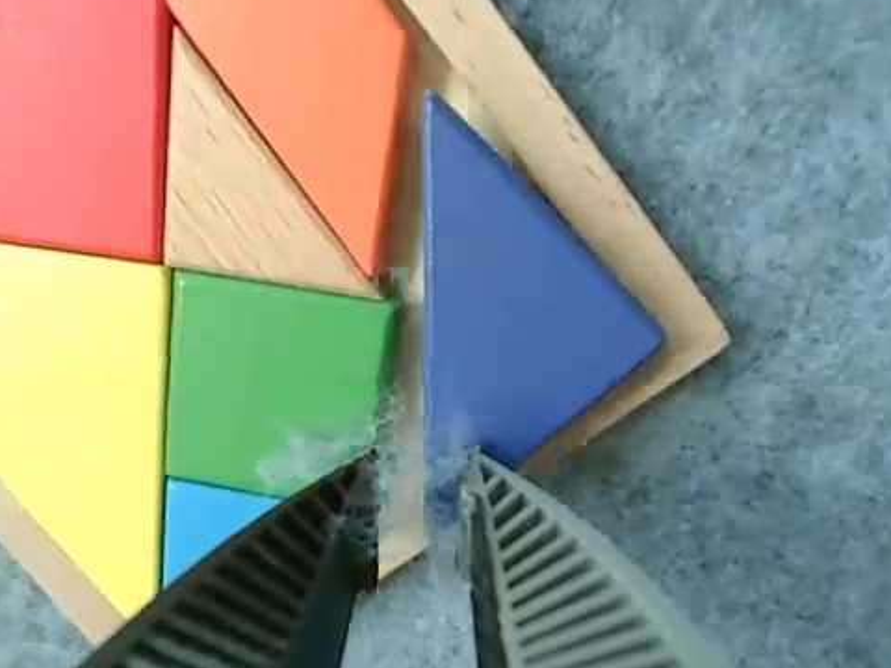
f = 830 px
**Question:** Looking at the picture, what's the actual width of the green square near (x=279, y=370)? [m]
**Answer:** 0.034 meters

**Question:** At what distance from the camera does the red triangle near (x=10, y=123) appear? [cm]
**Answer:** 12.5 centimeters

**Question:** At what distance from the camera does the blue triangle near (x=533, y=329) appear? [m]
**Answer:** 0.124 meters

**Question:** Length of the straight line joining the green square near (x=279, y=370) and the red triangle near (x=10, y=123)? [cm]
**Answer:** 5.4 centimeters

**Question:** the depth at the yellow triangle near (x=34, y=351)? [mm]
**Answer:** 134 millimeters

